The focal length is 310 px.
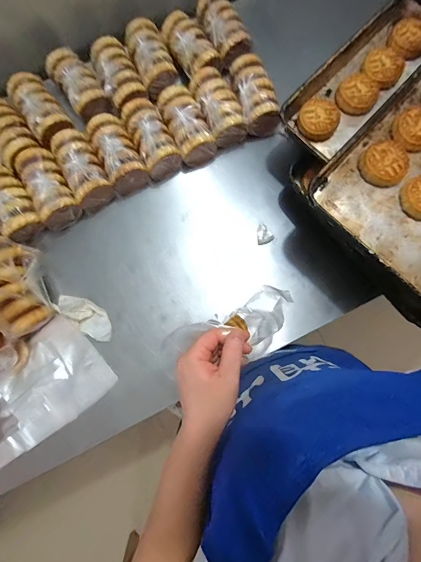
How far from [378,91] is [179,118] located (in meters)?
0.390

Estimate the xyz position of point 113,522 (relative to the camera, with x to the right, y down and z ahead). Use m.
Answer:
(-0.480, 1.193, 1.538)

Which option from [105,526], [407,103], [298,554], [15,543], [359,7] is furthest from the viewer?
[105,526]

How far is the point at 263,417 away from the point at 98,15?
888 millimetres

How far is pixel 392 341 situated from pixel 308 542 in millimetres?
622

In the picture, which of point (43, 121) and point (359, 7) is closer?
point (43, 121)

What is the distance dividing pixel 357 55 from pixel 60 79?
24.37 inches

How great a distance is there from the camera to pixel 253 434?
11.61 inches

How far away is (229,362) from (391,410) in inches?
5.93

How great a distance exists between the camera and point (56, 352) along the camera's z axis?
2.025ft

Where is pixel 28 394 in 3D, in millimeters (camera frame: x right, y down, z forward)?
(-351, 218, 600)

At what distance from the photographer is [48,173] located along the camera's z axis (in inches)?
24.01

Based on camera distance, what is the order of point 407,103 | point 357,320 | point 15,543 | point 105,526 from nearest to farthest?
point 407,103 → point 357,320 → point 15,543 → point 105,526

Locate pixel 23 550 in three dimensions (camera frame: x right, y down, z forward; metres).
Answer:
(-0.796, 1.143, 1.324)

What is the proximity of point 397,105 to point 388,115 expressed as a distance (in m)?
0.024

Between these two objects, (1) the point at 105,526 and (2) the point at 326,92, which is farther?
(1) the point at 105,526

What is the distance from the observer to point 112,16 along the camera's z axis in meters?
0.724

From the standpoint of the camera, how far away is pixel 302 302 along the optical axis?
63.3cm

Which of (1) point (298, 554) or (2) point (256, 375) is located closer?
(1) point (298, 554)

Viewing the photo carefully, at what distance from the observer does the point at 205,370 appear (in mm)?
329

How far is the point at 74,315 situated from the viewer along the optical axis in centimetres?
60.6

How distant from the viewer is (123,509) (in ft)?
5.248

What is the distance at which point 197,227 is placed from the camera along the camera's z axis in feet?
2.203
